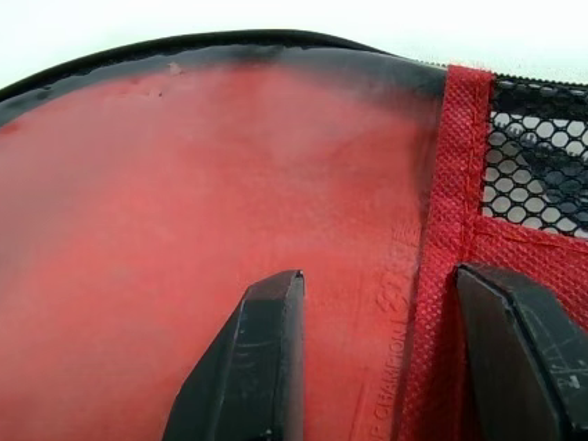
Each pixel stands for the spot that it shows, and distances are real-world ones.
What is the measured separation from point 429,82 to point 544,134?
0.035m

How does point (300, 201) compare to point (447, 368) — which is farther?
point (300, 201)

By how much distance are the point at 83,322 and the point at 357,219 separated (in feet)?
0.209

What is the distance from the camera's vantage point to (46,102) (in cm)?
17.7

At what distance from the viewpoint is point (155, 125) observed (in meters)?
0.162

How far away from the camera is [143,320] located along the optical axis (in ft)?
0.379

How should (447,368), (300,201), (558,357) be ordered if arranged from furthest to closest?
(300,201) → (447,368) → (558,357)

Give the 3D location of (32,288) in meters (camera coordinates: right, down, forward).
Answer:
(-0.059, 0.016, 0.127)

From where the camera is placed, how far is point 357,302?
0.112 m

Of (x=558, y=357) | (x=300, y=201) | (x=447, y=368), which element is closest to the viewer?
(x=558, y=357)

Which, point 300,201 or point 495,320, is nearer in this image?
point 495,320

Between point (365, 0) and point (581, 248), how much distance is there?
0.476ft

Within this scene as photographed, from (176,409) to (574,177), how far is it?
0.326 feet

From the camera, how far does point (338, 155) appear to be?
142 mm

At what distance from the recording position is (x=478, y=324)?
91 mm

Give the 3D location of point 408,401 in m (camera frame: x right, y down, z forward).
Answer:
(0.021, 0.033, 0.097)

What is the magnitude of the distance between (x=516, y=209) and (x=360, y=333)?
45 millimetres

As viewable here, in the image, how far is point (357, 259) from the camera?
0.119 meters

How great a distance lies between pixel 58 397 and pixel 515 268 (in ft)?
0.310

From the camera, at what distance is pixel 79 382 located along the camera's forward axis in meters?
0.109

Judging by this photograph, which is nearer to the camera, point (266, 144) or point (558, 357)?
point (558, 357)

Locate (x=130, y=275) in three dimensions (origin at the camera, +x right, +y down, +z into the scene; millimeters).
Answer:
(-37, 13, 125)

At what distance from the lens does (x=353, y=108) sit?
0.494 ft
